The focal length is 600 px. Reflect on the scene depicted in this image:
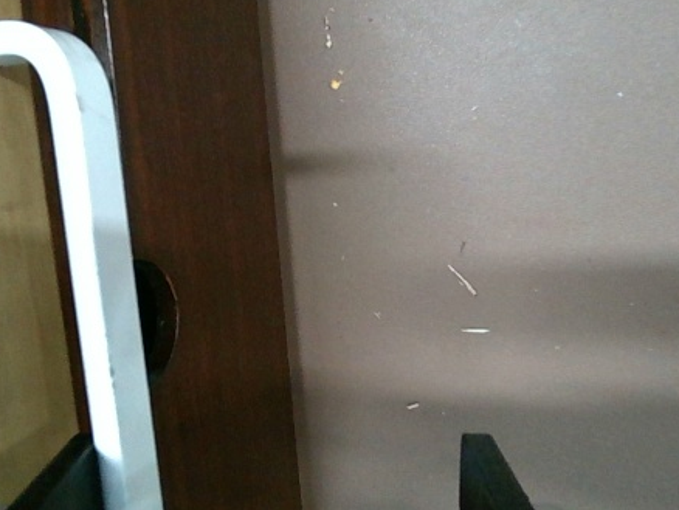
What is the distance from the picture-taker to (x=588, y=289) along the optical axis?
24.4 cm

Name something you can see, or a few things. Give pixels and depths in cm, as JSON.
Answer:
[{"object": "white bar", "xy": [101, 307], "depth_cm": 13.0}]

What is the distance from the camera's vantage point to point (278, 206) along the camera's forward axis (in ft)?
0.921

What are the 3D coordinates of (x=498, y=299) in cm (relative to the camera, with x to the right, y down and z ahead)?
(6.7, 1.9, 25.7)

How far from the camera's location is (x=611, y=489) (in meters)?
0.256

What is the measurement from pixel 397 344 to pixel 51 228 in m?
0.166

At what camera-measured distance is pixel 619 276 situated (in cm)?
23.9

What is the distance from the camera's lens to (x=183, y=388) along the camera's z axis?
19.7 centimetres

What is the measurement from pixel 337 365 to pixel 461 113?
0.128 m

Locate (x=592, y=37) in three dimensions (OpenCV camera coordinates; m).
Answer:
(0.096, -0.082, 0.225)

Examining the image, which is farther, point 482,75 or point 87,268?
point 482,75

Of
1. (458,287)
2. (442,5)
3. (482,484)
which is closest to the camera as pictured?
(482,484)

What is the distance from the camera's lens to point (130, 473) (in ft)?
0.458

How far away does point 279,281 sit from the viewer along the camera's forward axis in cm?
27.4

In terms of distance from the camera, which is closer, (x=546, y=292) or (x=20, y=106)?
(x=20, y=106)

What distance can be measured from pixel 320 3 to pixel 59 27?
0.128 m

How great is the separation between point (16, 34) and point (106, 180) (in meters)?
0.036

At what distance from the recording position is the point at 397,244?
0.873 ft
